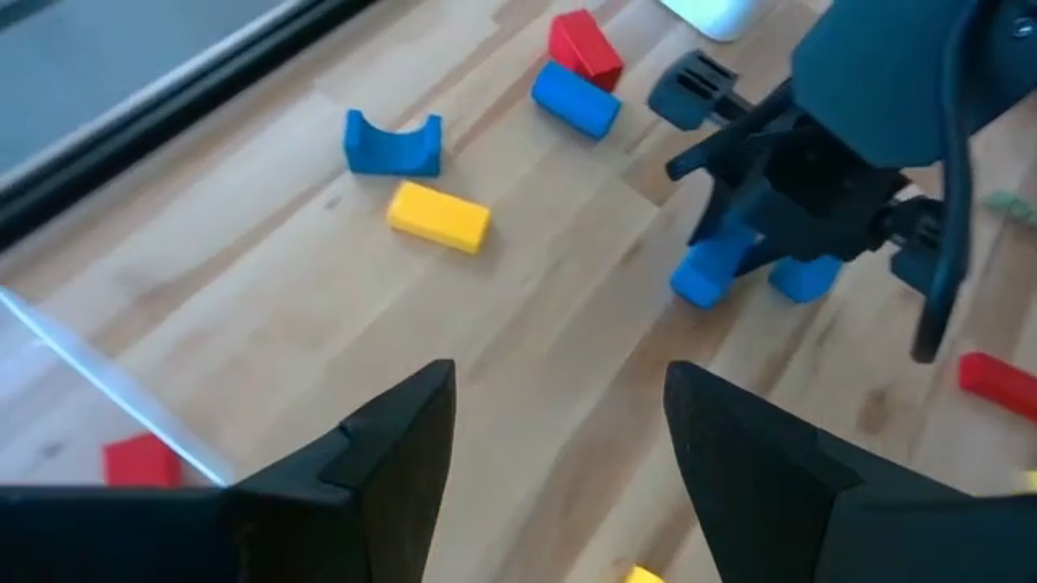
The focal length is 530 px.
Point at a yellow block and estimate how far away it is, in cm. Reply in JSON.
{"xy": [430, 212], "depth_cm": 33.8}
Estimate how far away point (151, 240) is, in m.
0.319
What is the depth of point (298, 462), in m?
0.064
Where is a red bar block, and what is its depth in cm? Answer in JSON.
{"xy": [992, 379], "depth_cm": 35.7}
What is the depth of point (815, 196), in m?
0.221
